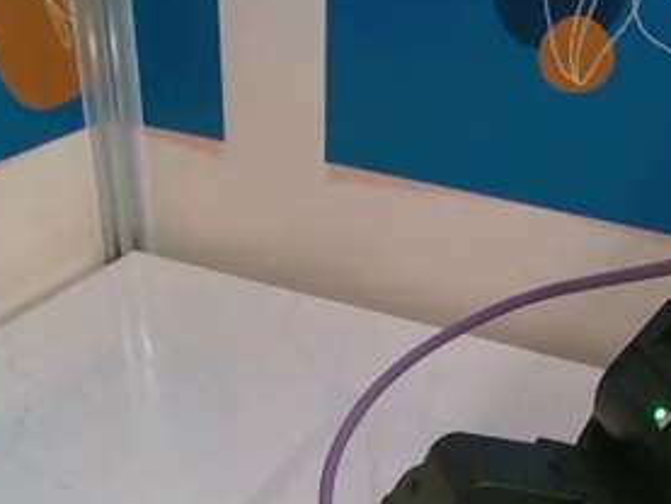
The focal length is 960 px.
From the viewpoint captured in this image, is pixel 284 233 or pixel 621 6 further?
pixel 284 233

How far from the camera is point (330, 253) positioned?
96.4cm

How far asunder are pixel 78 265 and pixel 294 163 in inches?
10.50

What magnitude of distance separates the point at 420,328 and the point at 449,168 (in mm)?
150

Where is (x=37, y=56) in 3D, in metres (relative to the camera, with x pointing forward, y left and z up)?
(0.935, 0.272, 0.176)

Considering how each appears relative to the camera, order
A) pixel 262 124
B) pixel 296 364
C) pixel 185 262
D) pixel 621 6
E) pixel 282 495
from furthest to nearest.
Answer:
pixel 185 262, pixel 262 124, pixel 296 364, pixel 621 6, pixel 282 495

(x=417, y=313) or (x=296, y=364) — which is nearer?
(x=296, y=364)

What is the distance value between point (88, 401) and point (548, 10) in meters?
0.48

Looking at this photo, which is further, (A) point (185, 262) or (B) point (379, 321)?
(A) point (185, 262)

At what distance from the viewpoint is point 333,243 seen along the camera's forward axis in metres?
0.96

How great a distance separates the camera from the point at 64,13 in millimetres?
953

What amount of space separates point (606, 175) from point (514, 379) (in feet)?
0.62

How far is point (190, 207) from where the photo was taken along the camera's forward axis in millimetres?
1033

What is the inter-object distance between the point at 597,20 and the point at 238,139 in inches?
14.74

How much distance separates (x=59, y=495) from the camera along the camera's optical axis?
0.67 meters

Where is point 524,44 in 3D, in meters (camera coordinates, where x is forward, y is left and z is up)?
(0.797, -0.156, 0.169)

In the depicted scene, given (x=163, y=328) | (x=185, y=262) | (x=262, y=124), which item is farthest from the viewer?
(x=185, y=262)

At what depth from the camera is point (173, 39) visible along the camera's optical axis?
970mm

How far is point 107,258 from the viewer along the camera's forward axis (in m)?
1.07

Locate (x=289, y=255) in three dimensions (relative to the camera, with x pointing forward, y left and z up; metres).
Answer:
(0.991, 0.046, -0.005)

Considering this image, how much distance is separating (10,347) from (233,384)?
0.675 ft

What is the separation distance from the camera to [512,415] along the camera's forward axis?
0.76 meters

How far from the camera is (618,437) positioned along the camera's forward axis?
374 millimetres
